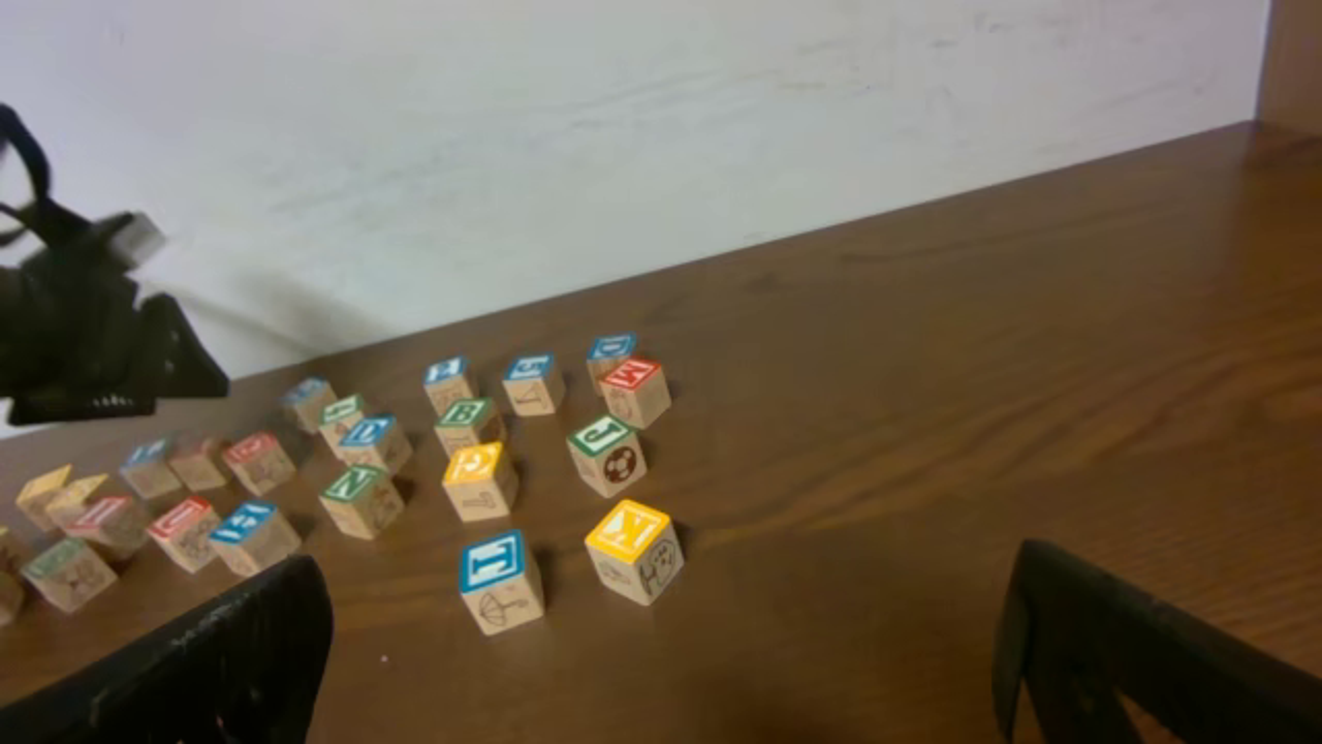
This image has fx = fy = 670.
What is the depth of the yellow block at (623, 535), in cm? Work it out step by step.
Actual size ≈ 2.7 cm
Edges: (608, 552), (649, 508)
Size in pixels = √((649 − 608)² + (552 − 508)²) = 60 px
Distance = focal length × actual size / size in pixels = 670 × 2.7 / 60 = 30.2 cm
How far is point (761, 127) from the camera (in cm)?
57.4
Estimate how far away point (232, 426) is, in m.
0.56
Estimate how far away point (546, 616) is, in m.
0.31
